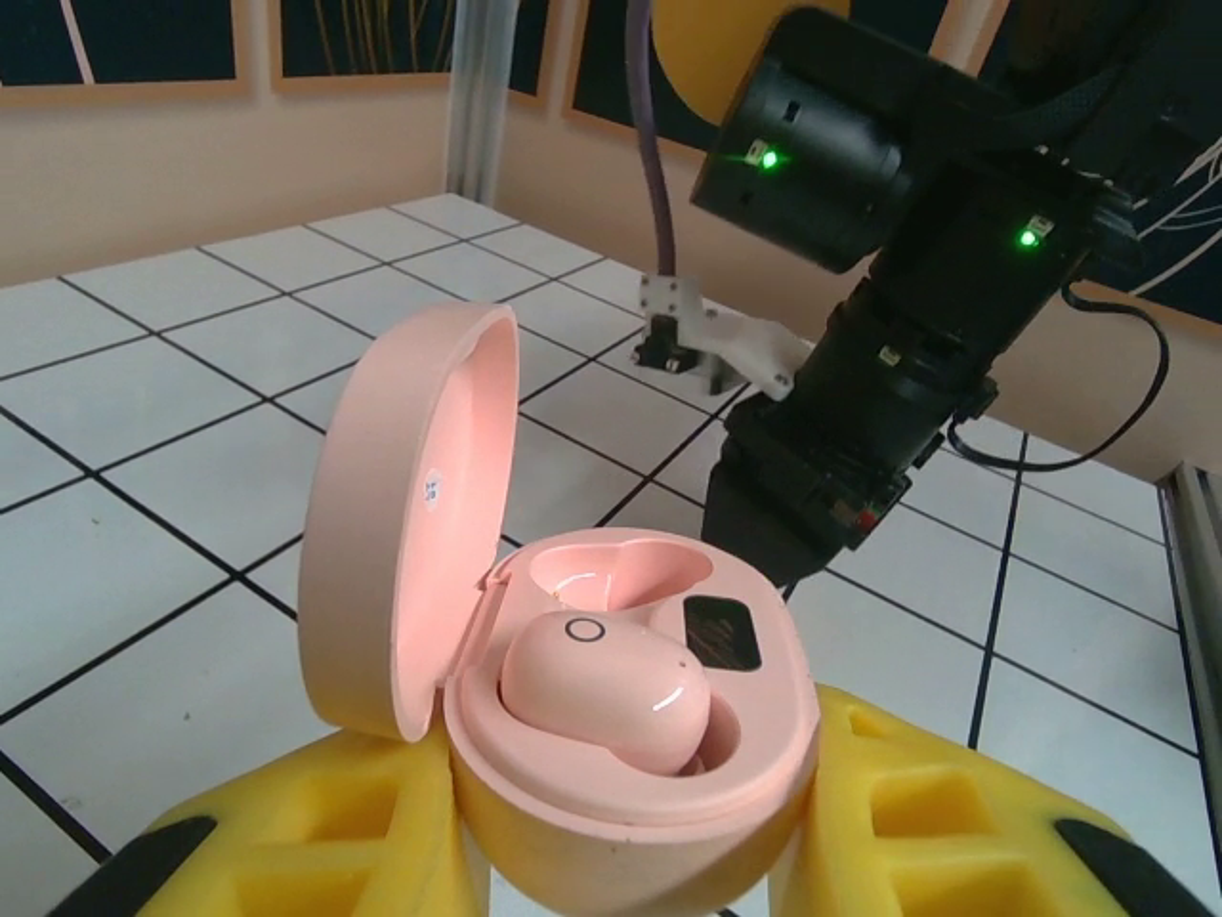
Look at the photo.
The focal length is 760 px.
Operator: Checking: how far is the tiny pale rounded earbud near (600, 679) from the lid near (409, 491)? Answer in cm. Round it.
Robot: around 3 centimetres
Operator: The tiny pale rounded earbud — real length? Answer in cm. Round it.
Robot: around 2 centimetres
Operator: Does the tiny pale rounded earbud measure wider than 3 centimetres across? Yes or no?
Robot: no
